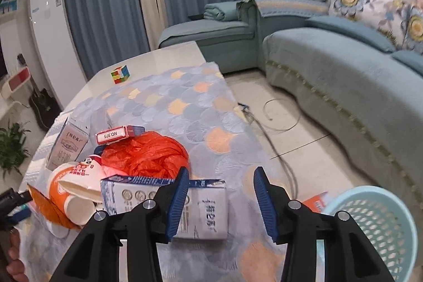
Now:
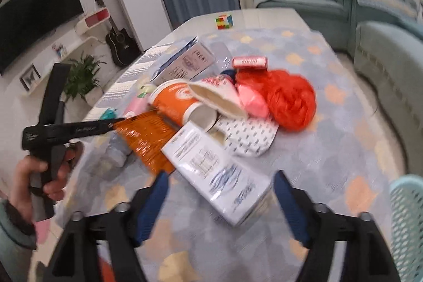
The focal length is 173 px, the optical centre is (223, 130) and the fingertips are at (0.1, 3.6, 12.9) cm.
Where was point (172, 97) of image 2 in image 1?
[56, 190]
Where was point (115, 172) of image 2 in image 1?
[42, 262]
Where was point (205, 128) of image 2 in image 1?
[86, 216]
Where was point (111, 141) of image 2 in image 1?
[35, 226]
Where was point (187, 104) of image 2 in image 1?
[64, 198]
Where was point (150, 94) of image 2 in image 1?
[45, 184]
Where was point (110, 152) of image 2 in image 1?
[36, 238]
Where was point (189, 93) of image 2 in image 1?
[62, 187]
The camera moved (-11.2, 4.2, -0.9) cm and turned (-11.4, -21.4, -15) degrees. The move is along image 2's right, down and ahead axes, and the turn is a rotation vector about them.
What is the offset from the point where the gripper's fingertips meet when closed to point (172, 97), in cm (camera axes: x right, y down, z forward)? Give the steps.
In image 1: (56, 190)
Lens distortion: too large to triangulate
Depth ≈ 26.3 cm
Right of the camera ≈ -8.1 cm
Down from the camera ≈ -5.3 cm
From the fingertips = (right, down, depth) - fingertips = (-8.1, -5.3, 26.3) - (0.1, 3.6, 12.9) = (-8.2, -8.9, 13.4) cm
If I closed now, would that point be between the fingertips? no
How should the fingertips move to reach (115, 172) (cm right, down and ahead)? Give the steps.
In image 1: (42, 262)
Lens distortion: too large to triangulate
Depth ≈ 24.5 cm
Right of the camera ≈ -18.3 cm
Down from the camera ≈ 7.2 cm
From the fingertips = (right, down, depth) - fingertips = (-18.3, 7.2, 24.5) - (0.1, 3.6, 12.9) = (-18.4, 3.6, 11.6) cm
If I closed now, would that point be between the fingertips? no
